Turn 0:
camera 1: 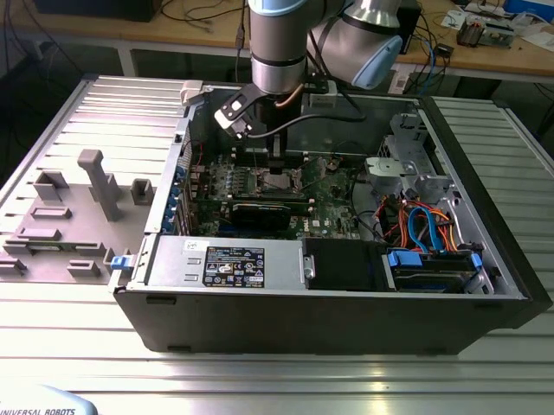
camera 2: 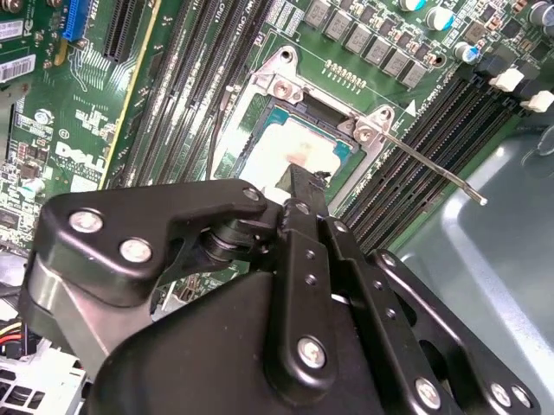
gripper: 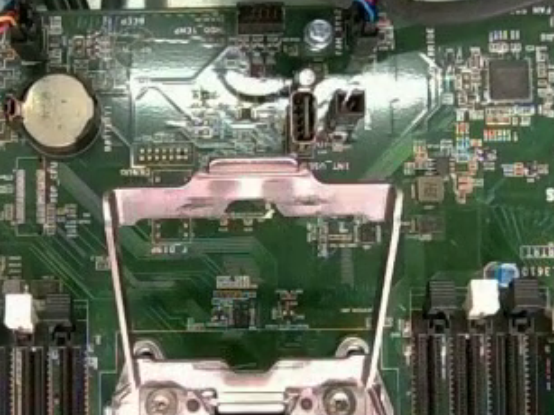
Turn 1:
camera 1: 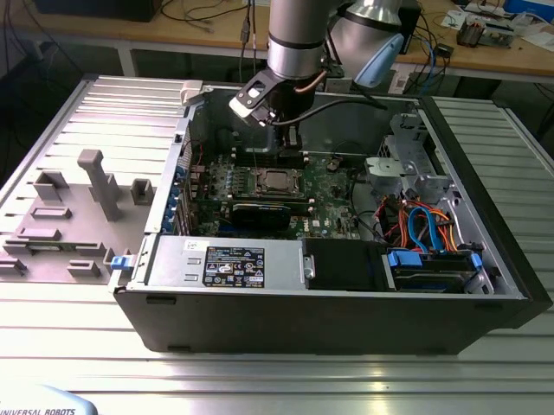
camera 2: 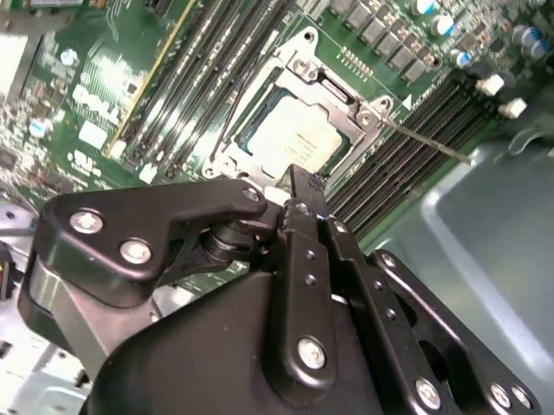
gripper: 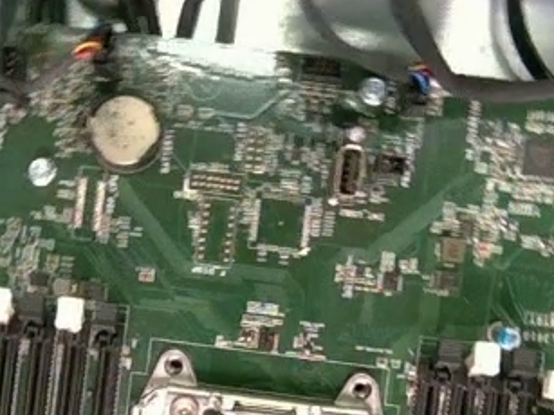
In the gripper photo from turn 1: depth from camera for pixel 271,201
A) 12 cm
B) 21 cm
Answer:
B
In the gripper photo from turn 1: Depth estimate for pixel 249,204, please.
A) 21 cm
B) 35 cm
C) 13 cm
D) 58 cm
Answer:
A
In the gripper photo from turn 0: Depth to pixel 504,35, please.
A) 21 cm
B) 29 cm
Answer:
A
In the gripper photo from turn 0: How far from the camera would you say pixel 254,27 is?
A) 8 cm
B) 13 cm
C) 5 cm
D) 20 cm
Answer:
D
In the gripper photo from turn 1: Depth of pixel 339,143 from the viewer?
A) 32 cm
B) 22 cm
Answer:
B
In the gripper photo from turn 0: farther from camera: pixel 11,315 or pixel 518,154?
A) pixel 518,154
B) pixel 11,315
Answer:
A
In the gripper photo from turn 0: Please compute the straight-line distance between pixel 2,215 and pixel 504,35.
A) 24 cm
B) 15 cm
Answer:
B
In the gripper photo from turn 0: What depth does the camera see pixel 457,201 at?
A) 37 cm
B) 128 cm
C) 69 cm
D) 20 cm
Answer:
D
